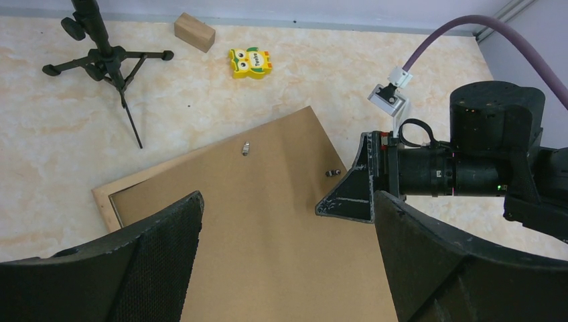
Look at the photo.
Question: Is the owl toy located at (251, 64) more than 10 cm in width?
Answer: No

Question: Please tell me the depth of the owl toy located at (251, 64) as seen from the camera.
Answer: Maybe 49.8 cm.

